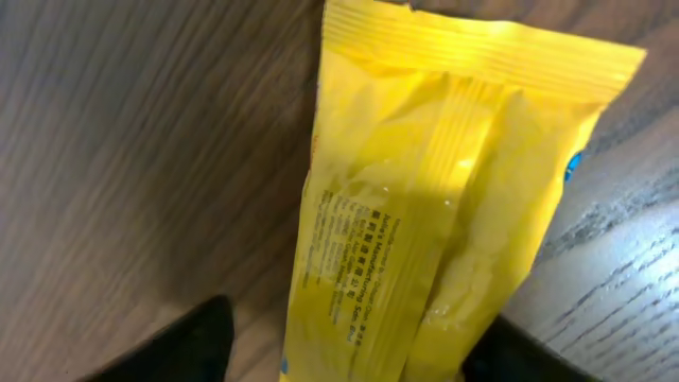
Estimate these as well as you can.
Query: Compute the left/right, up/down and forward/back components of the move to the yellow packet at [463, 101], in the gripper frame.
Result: 2.7 centimetres to the right, 5.7 centimetres up, 0.5 centimetres forward
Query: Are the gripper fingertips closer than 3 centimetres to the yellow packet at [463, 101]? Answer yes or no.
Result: No
